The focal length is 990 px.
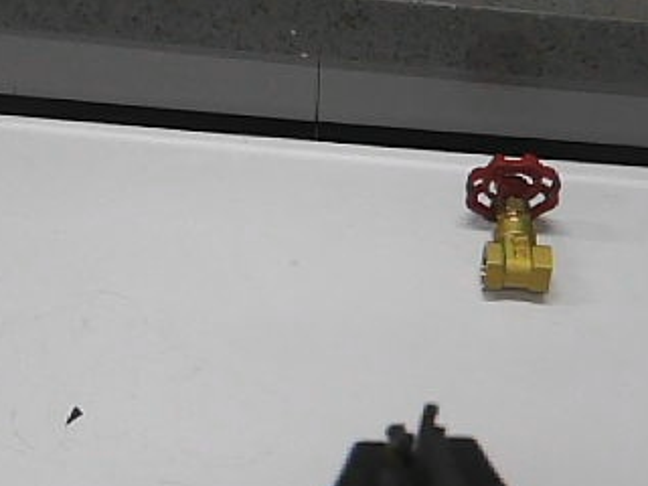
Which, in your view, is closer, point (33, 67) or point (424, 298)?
point (424, 298)

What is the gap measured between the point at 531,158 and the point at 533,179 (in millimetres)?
11

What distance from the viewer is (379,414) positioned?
1.450 ft

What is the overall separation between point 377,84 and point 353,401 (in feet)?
0.722

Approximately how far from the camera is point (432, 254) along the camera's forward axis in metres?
0.529

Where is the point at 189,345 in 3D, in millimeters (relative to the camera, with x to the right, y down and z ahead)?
(-63, 48, 473)

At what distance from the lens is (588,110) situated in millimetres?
586

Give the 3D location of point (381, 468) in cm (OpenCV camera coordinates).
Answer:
(0.7, 2.7, 11.6)

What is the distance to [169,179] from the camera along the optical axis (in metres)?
0.576

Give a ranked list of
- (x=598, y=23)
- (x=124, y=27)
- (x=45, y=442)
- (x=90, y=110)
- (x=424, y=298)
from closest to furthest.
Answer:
(x=45, y=442)
(x=424, y=298)
(x=598, y=23)
(x=124, y=27)
(x=90, y=110)

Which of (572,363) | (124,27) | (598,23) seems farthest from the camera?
(124,27)

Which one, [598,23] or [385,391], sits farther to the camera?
[598,23]

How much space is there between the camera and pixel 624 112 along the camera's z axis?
1.916 feet

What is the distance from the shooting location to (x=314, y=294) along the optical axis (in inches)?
19.82

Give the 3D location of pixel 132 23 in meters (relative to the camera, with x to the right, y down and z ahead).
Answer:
(-0.107, -0.124, 0.579)

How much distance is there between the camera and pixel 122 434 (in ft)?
1.411

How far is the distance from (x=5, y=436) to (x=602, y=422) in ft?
0.850

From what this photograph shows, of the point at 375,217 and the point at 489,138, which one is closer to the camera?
the point at 375,217

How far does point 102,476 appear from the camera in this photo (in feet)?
1.354

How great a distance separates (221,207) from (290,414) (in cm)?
15.6

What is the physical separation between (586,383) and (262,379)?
0.498 ft

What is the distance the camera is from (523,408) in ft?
1.460

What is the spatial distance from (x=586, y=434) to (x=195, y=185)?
262 mm
